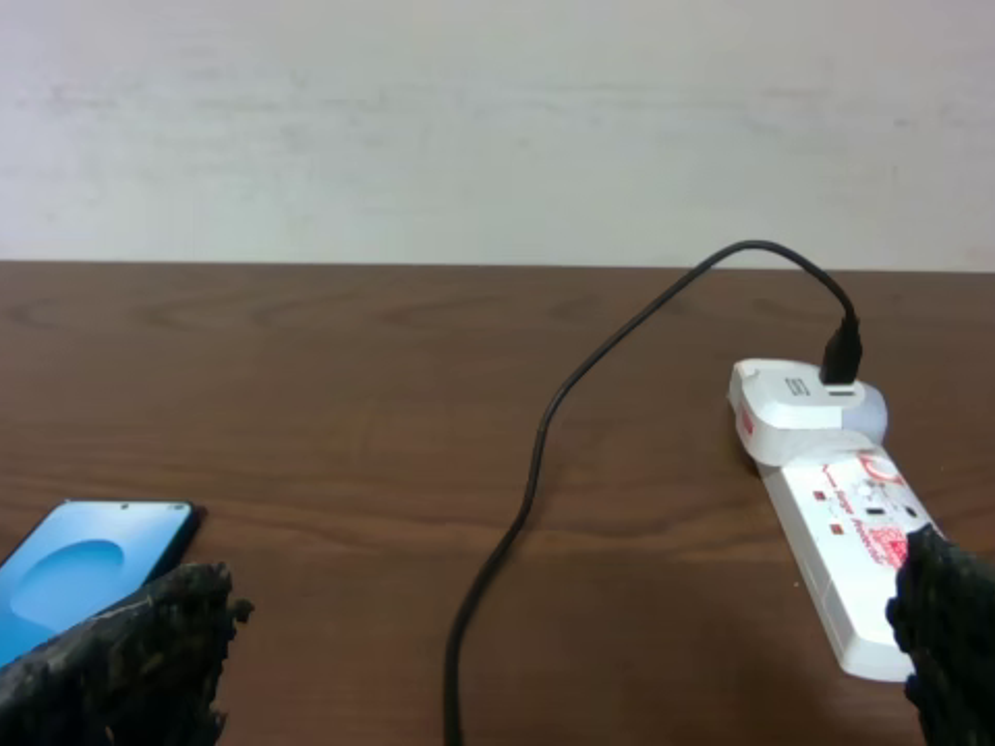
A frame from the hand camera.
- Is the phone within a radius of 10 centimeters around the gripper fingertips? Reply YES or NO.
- NO
